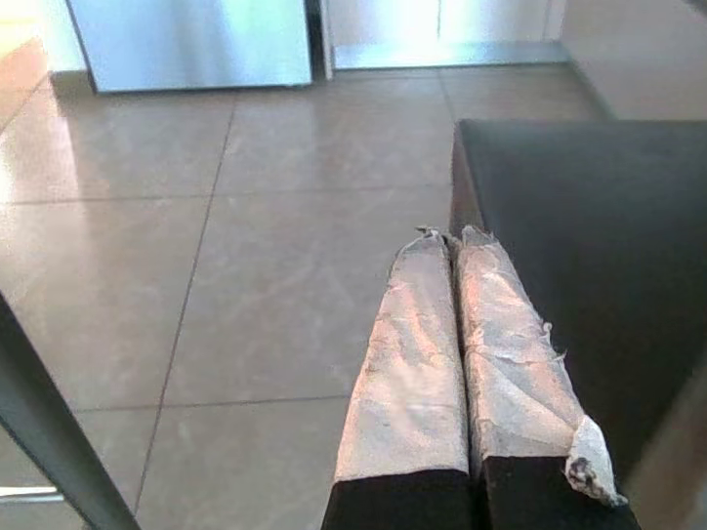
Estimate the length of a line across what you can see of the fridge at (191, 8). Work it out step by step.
True size ≈ 66.5 cm
Edge pixels: (69, 12), (322, 5)
Size in the image = √((322 − 69)² + (12 − 5)²) = 253 px
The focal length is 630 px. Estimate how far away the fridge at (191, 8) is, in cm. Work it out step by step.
Depth = focal length × true size ÷ size in the image = 630 × 66.5 ÷ 253 = 165.6 cm
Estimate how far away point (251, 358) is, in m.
1.056
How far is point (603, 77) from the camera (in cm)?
154.3
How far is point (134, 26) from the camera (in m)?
1.655
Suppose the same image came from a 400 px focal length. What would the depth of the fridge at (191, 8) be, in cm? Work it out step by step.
Depth = focal length × true size ÷ size in the image = 400 × 66.5 ÷ 253 = 105.1 cm
